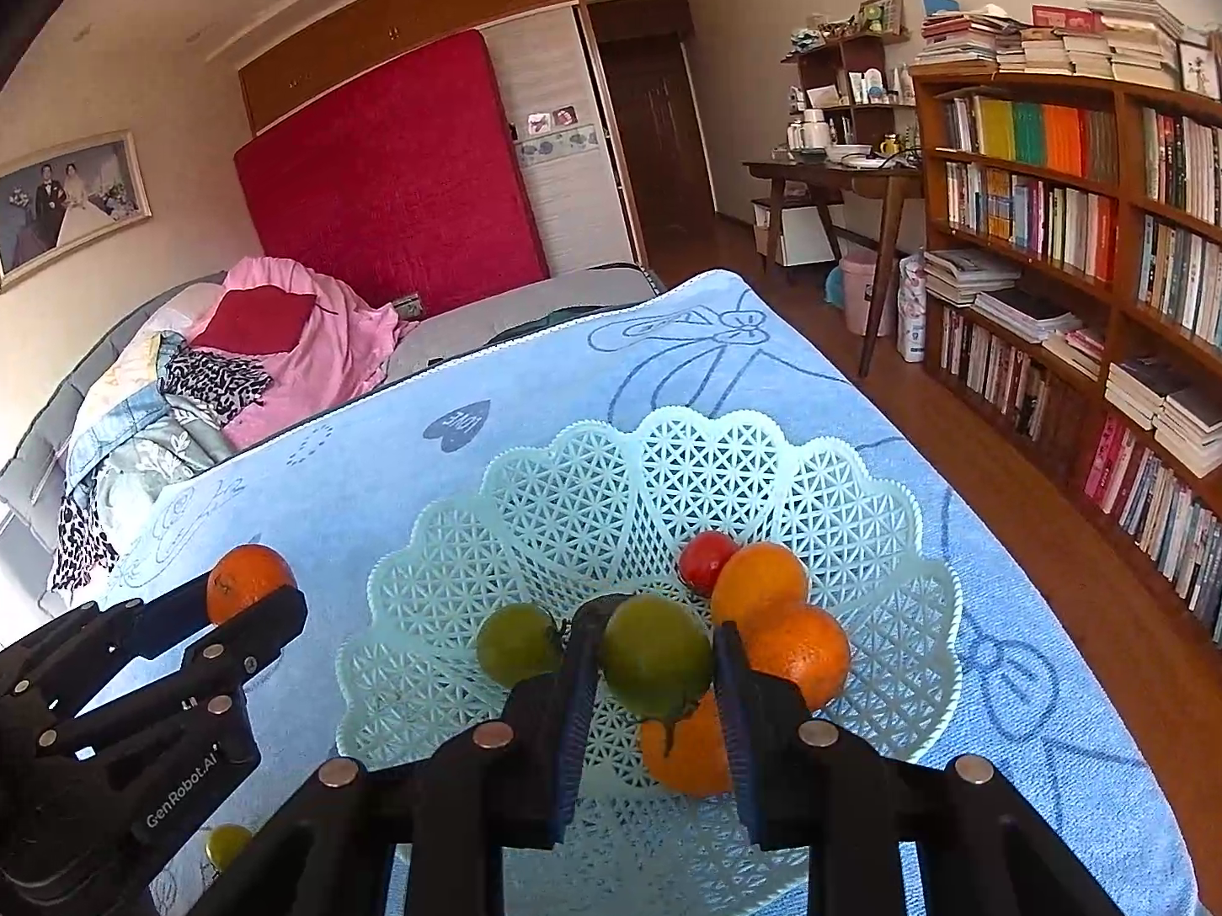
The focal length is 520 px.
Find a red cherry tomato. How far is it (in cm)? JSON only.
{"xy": [709, 551], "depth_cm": 21.6}
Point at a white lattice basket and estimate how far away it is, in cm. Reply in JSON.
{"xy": [573, 520], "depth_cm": 24.9}
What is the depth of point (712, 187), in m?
4.625
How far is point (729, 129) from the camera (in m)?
3.487
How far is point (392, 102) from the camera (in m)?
2.031
